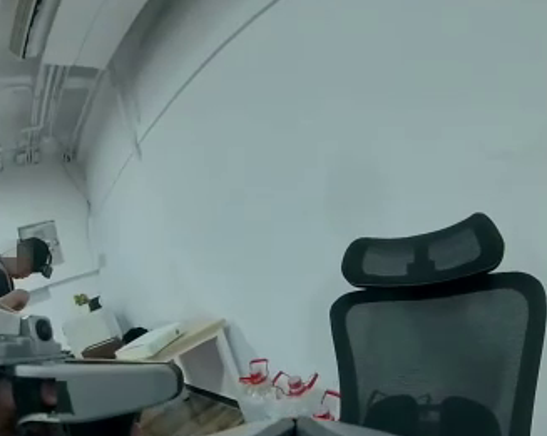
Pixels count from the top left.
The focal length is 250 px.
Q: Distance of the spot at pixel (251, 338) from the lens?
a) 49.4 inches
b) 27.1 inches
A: a
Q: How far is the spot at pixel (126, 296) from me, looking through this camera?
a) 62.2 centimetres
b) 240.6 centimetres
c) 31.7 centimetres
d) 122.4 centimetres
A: b
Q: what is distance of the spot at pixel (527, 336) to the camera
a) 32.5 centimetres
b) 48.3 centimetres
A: a
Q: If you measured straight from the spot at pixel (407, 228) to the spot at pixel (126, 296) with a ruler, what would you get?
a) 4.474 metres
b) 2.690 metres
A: b
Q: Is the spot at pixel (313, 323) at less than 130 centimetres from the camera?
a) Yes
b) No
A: a
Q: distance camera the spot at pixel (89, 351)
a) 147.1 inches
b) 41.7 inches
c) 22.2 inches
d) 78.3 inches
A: b
